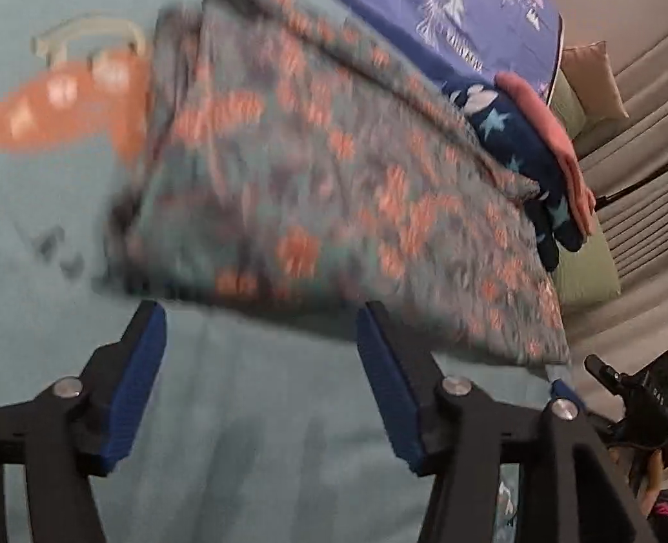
The estimated depth of point [338, 502] from the camera is 140 mm.
The z-distance from the camera to point [184, 403] is 126 mm.
The distance between the lens and point [322, 433] is 149 mm.
The depth at point [565, 296] is 1132 mm.
The z-distance from the camera to point [177, 270] is 140 mm.
From the camera's viewpoint, the closer of point [375, 327] and point [570, 224] is point [375, 327].
